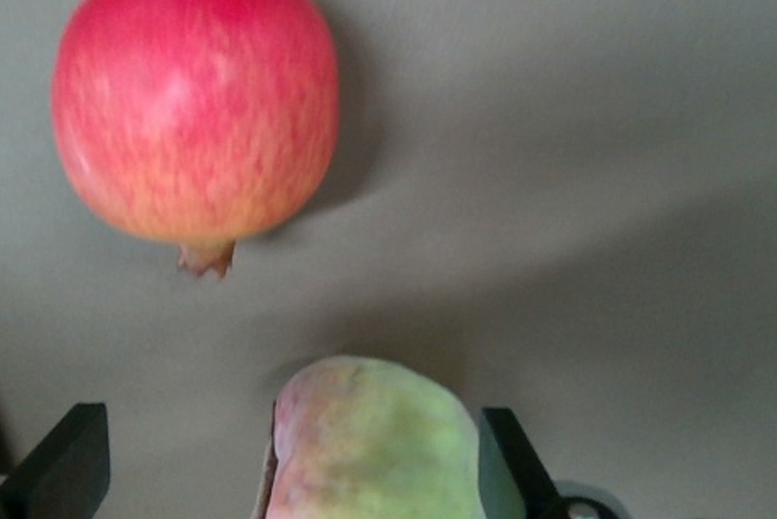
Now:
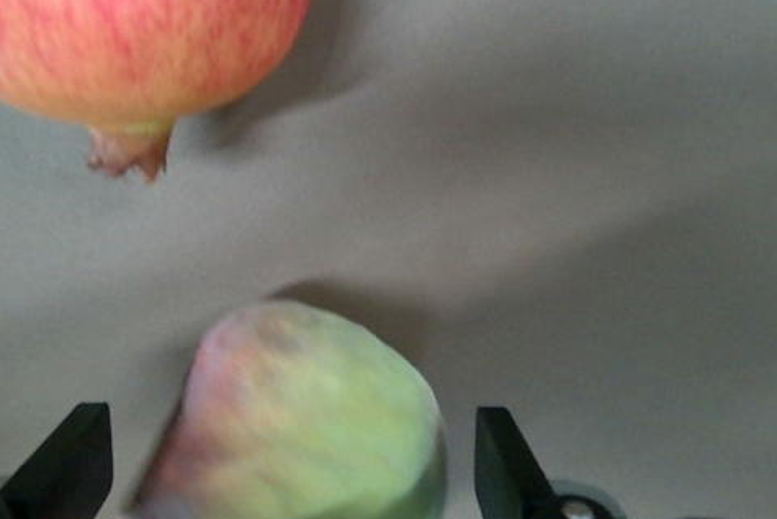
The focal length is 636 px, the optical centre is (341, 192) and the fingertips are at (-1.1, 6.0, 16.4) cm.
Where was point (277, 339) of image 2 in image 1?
[336, 388]
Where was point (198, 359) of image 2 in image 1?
[281, 413]
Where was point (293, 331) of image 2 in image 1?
[347, 379]
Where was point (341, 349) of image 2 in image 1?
[385, 386]
